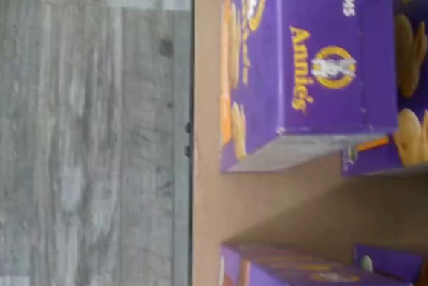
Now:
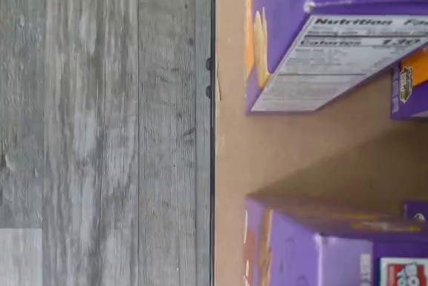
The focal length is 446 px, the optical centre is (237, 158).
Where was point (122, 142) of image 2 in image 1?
[106, 194]
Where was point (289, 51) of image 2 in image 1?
[264, 146]
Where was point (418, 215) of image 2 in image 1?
[366, 258]
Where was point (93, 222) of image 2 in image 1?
[77, 269]
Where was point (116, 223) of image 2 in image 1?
[98, 269]
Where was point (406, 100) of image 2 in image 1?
[353, 162]
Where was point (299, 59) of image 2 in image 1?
[270, 149]
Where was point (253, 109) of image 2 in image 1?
[228, 169]
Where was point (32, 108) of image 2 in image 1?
[23, 164]
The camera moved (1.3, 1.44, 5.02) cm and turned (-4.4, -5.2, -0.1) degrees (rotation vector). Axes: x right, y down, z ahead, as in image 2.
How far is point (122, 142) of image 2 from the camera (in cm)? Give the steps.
Same point in image 1: (106, 194)
Lens distortion: small
With the camera's turn undone = (106, 194) rotated by (4.4, 5.2, 0.1) degrees = (149, 159)
Disparity in x = 149 - 122 = 27 px
Pixels from centre = 149 - 237 = -88 px
Depth = (focal length * move right - pixels from centre * move ahead) / disparity = (446 * 1.3 - (-88) * 5.02) / 27 = (579.8 - (-441.76)) / 27 = 1021.56 / 27 = 37.8 cm
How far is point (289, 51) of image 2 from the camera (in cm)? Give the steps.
Same point in image 1: (264, 146)
Lens distortion: small
With the camera's turn undone = (264, 146) rotated by (4.4, 5.2, 0.1) degrees = (305, 111)
Disparity in y = 111 - 51 = 60 px
Pixels from centre = 111 - 158 = -47 px
Depth = (focal length * move down - pixels from centre * move ahead) / disparity = (446 * 1.44 - (-47) * 5.02) / 60 = (642.24 - (-235.94)) / 60 = 878.18 / 60 = 14.6 cm
